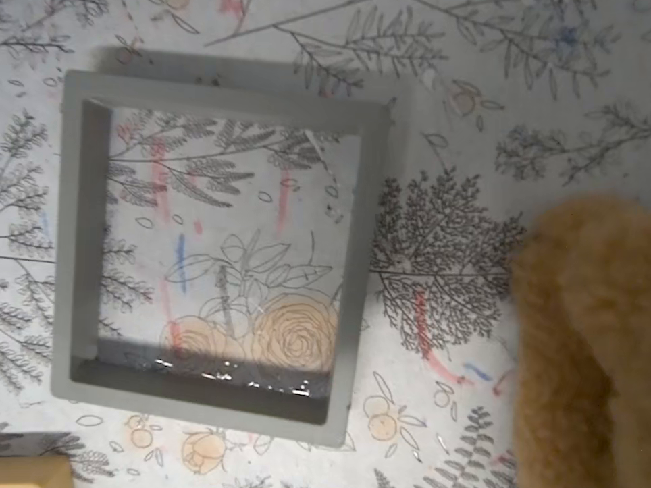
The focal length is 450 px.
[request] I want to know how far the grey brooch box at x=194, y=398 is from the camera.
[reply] 168 millimeters
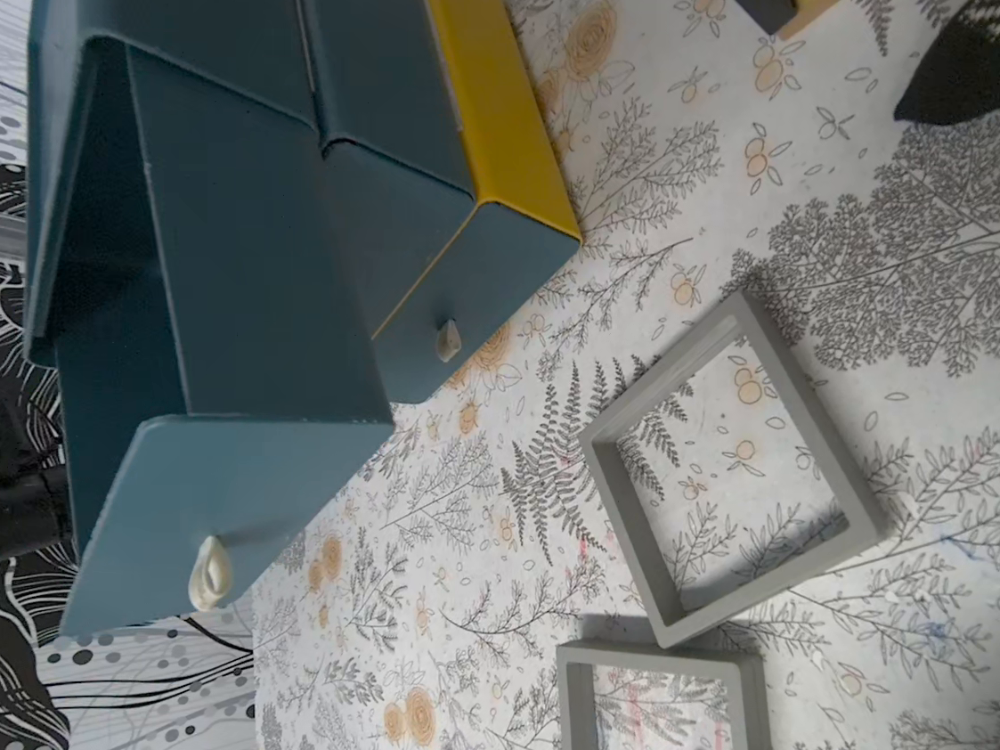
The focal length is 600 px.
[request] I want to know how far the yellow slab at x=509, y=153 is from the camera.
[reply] 315 millimeters
